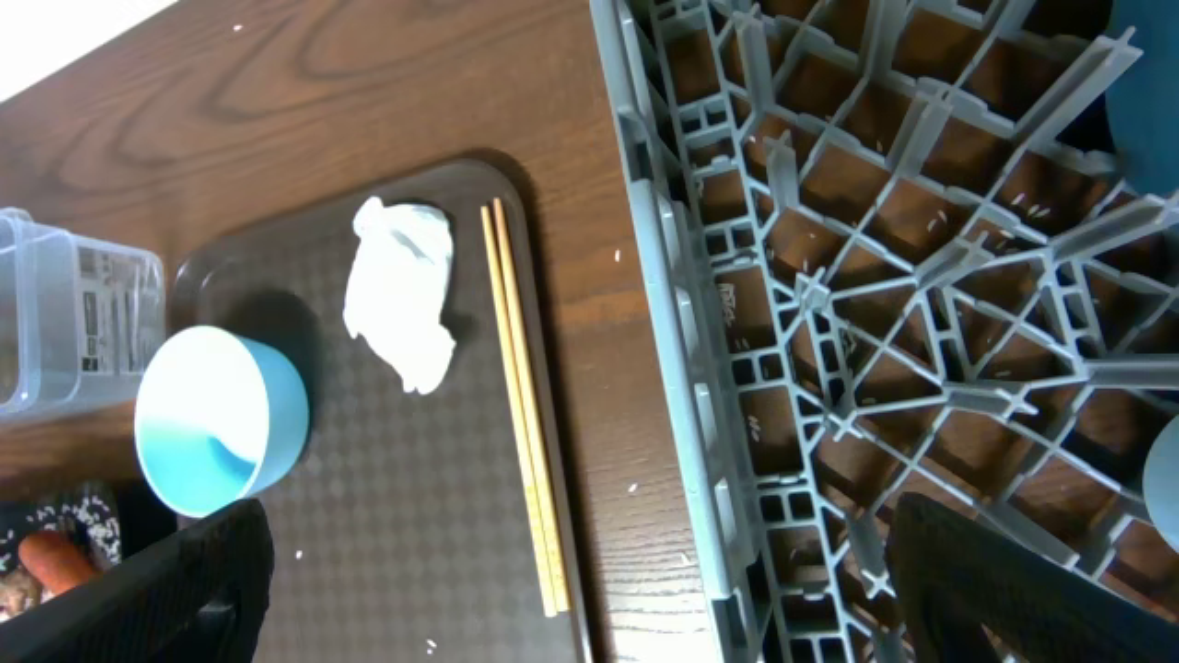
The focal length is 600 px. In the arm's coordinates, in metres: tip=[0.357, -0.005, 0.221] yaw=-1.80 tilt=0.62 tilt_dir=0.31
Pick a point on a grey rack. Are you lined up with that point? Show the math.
Grey rack: pixel (783, 616)
Where the gripper would land if it went straight down: (712, 457)
Error right in the image ~ 0.020 m
Error up in the image ~ -0.083 m
Image right, in the arm's axes = (cos(yaw), sin(yaw)) = (cos(-1.80), sin(-1.80)) = (-0.227, -0.974)
Image up, in the arm's axes = (-sin(yaw), cos(yaw)) = (0.974, -0.227)
Move = error right * image right + error up * image up = 0.020 * (-0.227, -0.974) + (-0.083) * (0.974, -0.227) = (-0.085, -0.001) m
Goal = tip + move = (0.357, -0.005) + (-0.085, -0.001) = (0.272, -0.006) m
Distance to move = sqrt((-0.085)**2 + (-0.001)**2) = 0.085 m
Lined up (within 0.02 m)? 0.085 >= 0.02, so no
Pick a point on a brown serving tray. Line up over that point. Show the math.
Brown serving tray: pixel (395, 507)
Where the gripper would land if it went straight down: (712, 457)
Error right in the image ~ -0.212 m
Error up in the image ~ -0.051 m
Image right, in the arm's axes = (cos(yaw), sin(yaw)) = (cos(-1.80), sin(-1.80)) = (-0.227, -0.974)
Image up, in the arm's axes = (-sin(yaw), cos(yaw)) = (0.974, -0.227)
Move = error right * image right + error up * image up = -0.212 * (-0.227, -0.974) + (-0.051) * (0.974, -0.227) = (-0.002, 0.218) m
Goal = tip + move = (0.357, -0.005) + (-0.002, 0.218) = (0.355, 0.213) m
Distance to move = sqrt((-0.002)**2 + 0.218**2) = 0.218 m
Lined up to begin with (within 0.02 m)? 0.218 >= 0.02, so no
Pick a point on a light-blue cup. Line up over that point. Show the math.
Light-blue cup: pixel (223, 395)
Where the gripper would land if it went straight down: (712, 457)
Error right in the image ~ -0.356 m
Error up in the image ~ 0.019 m
Image right, in the arm's axes = (cos(yaw), sin(yaw)) = (cos(-1.80), sin(-1.80)) = (-0.227, -0.974)
Image up, in the arm's axes = (-sin(yaw), cos(yaw)) = (0.974, -0.227)
Move = error right * image right + error up * image up = -0.356 * (-0.227, -0.974) + 0.019 * (0.974, -0.227) = (0.099, 0.342) m
Goal = tip + move = (0.357, -0.005) + (0.099, 0.342) = (0.456, 0.337) m
Distance to move = sqrt(0.099**2 + 0.342**2) = 0.356 m
Lined up to begin with (within 0.02 m)? 0.356 >= 0.02, so no
